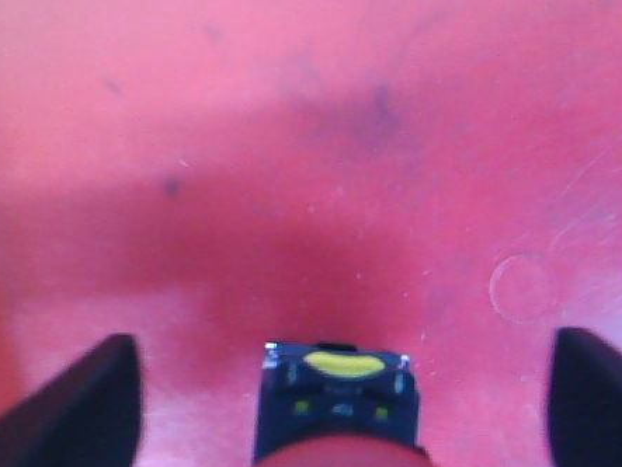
Input: Along the viewing direction, how far away is the spot at pixel <351, 68> (metres)?
Output: about 0.167 meters
Input: Is the distance from the camera to the spot at pixel <596, 17> smaller than the distance from the camera to the spot at pixel <30, 441>? Yes or no?
Output: no
Input: does the spot at pixel <570, 271> sit further than 0.31 meters away from the lens
Yes or no?
Output: no
Input: How far is the spot at pixel <215, 276> from me, looking through this camera (metres)?
Output: about 0.166 meters
